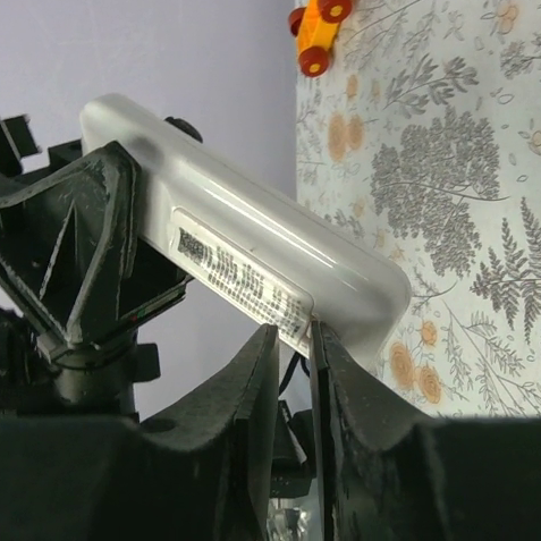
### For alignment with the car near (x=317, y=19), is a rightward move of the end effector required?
yes

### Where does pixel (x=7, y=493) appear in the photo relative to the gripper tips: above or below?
below

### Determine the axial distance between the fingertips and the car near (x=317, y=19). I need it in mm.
353

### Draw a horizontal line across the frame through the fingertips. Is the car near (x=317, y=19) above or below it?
above

